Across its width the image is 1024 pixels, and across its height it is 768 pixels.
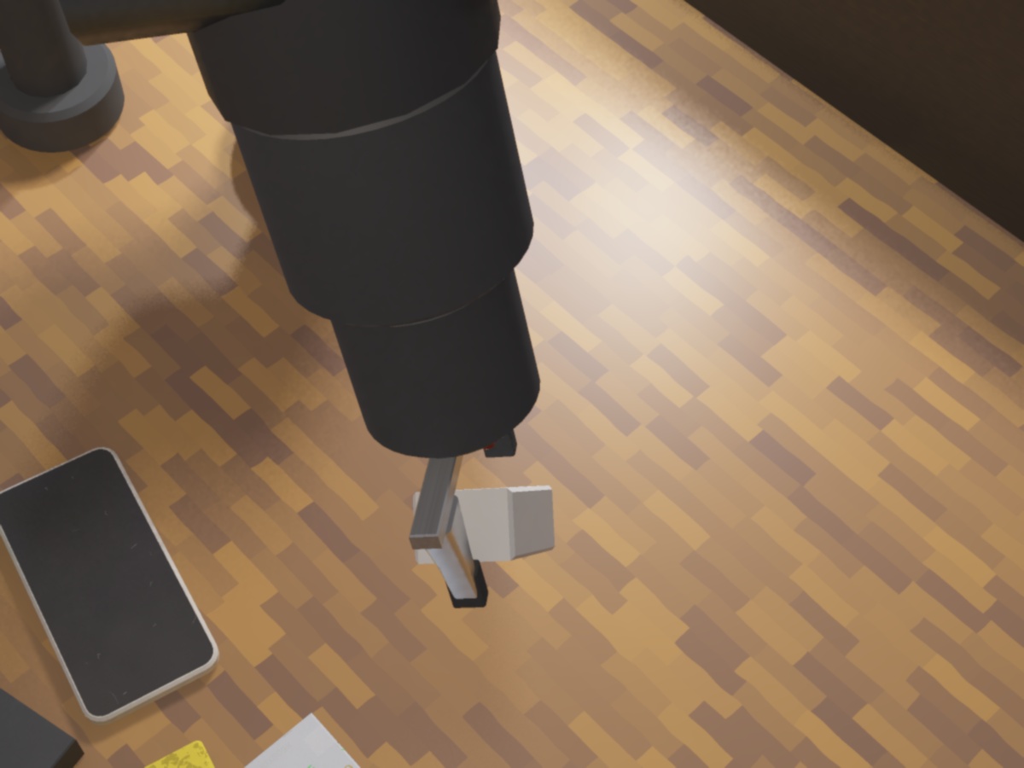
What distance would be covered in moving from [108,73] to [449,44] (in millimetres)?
633

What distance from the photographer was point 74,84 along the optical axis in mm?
954

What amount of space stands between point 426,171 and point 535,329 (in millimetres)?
505

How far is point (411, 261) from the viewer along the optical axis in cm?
41.3

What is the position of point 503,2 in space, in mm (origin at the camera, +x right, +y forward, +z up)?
(-6, 1050, 255)

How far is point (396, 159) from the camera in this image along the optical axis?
39.5 centimetres

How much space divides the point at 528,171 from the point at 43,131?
29.5 centimetres

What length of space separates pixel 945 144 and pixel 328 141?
63.9 cm

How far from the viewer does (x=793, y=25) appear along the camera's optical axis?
98.5cm

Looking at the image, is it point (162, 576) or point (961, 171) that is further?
point (961, 171)

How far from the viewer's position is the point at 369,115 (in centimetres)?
38.3

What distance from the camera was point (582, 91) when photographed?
1006 millimetres

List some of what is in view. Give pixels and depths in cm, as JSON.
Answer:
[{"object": "phone", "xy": [104, 586], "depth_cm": 80.2}]

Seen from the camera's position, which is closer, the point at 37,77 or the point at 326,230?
the point at 326,230

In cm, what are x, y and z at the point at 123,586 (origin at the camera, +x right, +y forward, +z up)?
(-19.9, 80.2, -10.4)

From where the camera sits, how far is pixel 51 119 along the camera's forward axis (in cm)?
94.4

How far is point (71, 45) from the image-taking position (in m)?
0.93

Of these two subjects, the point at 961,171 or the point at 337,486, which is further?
the point at 961,171
